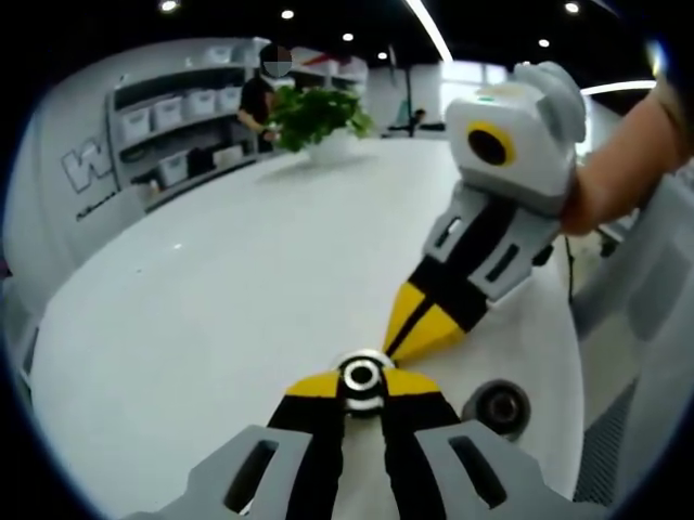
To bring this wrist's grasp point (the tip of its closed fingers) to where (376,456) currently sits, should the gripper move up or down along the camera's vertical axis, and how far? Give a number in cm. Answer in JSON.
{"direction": "down", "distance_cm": 4.6}

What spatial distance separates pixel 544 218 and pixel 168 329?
1.054 ft

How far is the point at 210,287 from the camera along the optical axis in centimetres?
22.6

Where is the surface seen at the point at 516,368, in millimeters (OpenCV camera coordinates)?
(115, 74, 123)

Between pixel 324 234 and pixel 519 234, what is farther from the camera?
pixel 324 234

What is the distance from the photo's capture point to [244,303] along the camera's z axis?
20.2 cm

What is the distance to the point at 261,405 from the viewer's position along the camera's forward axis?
121 millimetres

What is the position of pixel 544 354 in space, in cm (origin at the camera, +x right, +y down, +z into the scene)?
(14.8, 7.0, 12.5)

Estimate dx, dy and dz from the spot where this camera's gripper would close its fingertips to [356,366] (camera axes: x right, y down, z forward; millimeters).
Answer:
(-3, -1, 7)

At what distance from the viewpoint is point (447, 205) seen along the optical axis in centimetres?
36.3

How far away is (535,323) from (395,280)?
140 mm

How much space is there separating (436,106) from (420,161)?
4.373 m

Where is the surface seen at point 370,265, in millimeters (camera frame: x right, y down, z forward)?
(15, 0, 238)

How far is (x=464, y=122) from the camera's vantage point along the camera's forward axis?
0.289 feet

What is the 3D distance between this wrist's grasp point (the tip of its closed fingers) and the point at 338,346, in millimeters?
47

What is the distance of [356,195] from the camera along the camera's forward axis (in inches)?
16.76

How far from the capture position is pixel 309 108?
1.827 ft

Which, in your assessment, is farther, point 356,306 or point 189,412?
point 356,306

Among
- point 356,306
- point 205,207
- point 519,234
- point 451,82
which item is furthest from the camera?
point 451,82

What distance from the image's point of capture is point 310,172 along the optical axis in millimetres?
647

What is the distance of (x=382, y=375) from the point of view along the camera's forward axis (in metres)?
0.107

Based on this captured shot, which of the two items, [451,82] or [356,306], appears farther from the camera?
[451,82]

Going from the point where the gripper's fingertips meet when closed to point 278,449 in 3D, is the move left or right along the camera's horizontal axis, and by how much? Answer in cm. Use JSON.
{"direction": "left", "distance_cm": 2.7}

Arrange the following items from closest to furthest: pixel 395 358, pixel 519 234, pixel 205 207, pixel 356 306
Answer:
1. pixel 519 234
2. pixel 395 358
3. pixel 356 306
4. pixel 205 207

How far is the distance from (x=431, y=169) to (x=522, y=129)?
0.587m

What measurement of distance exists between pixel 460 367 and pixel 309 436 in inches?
4.57

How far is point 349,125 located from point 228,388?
0.744 metres
